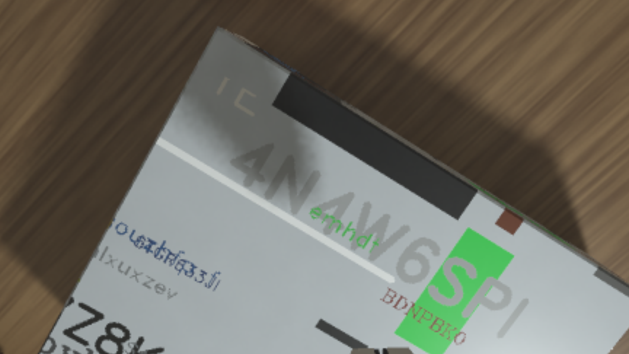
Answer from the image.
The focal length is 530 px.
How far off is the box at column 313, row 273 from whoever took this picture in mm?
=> 158 millimeters
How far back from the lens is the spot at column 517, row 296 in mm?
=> 156 millimeters
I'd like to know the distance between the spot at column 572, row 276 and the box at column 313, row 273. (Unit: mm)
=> 76 millimeters
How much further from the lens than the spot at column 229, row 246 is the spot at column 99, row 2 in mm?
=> 29 millimeters
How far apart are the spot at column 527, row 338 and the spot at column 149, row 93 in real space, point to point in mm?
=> 149 millimeters
